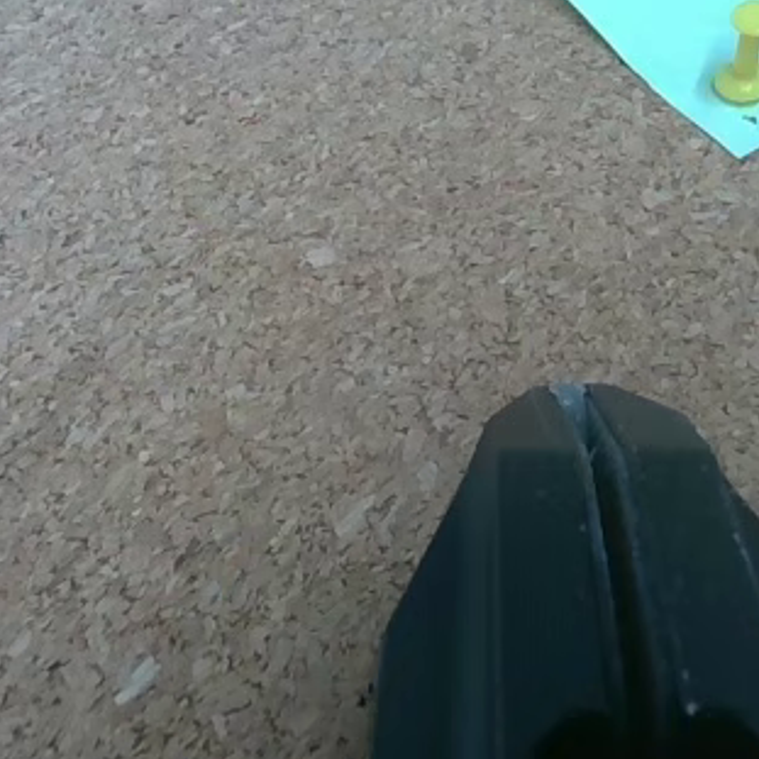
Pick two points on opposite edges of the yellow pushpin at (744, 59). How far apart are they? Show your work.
Real span ≈ 1.4 cm
Edge pixels: (738, 104), (754, 0)
Span in pixels = √((754 − 738)² + (104 − 0)²) = 105 px
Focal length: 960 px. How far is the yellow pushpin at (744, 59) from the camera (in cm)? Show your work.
Depth = focal length × real span ÷ span in pixels = 960 × 1.4 ÷ 105 = 12.8 cm
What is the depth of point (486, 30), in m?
0.145
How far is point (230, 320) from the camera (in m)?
0.114
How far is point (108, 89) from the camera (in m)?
0.139
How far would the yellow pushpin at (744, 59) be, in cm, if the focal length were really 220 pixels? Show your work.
Depth = focal length × real span ÷ span in pixels = 220 × 1.4 ÷ 105 = 2.9 cm
